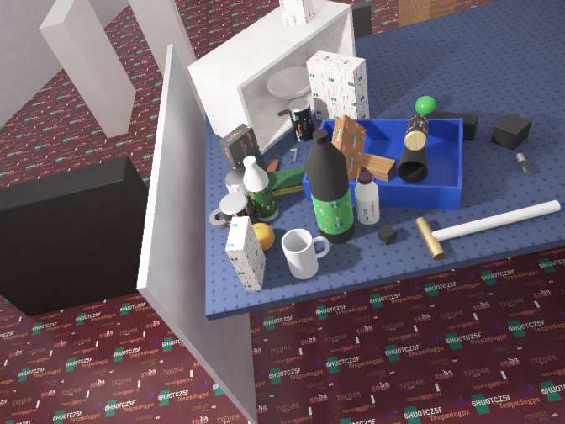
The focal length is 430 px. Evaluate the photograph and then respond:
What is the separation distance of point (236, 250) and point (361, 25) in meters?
2.123

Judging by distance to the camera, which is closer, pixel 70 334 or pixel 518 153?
pixel 518 153

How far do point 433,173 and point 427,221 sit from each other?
180 mm

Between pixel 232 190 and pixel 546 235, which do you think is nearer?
pixel 546 235

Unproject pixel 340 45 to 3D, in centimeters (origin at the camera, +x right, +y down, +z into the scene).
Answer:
(19.7, -56.1, 147.2)

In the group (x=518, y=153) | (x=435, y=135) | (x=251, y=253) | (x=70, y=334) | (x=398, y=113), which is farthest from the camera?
(x=70, y=334)

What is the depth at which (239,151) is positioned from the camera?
1175 millimetres

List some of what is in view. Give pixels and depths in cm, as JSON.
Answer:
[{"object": "ball", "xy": [425, 105], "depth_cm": 127.9}, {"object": "block", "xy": [378, 166], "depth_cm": 116.9}, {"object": "box", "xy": [350, 143], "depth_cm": 116.3}, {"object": "bottle", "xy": [330, 189], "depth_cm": 93.0}]

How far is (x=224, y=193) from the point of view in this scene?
1277 mm

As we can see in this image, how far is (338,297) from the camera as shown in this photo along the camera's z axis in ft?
6.092

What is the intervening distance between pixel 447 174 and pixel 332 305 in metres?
0.878

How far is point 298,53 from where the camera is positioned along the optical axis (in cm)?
160.3

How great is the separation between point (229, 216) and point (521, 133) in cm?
77.5

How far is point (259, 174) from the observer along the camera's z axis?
3.486 ft

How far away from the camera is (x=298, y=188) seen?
47.51 inches

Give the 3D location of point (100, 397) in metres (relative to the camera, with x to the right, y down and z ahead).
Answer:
(-0.753, 0.767, 1.770)

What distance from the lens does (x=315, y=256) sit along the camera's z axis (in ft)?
3.299

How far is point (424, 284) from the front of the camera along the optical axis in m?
1.816
